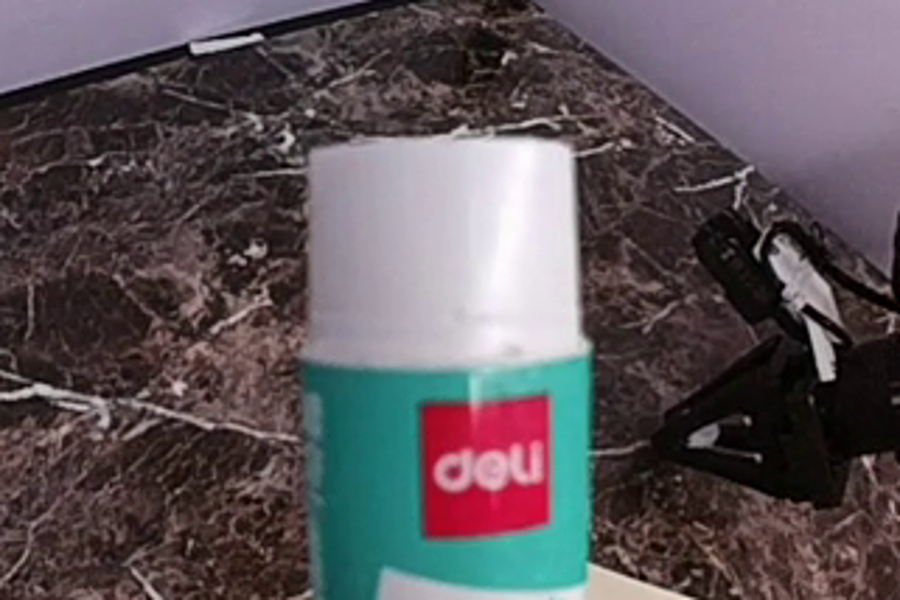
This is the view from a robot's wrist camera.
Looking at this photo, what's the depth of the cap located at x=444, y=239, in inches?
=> 2.6 inches.
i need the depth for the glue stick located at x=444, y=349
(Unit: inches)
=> The glue stick located at x=444, y=349 sits about 2.6 inches away.
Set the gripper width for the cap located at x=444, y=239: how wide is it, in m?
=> Probably around 0.020 meters.
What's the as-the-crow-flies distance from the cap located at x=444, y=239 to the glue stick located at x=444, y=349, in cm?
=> Roughly 0.8 centimeters in a straight line.
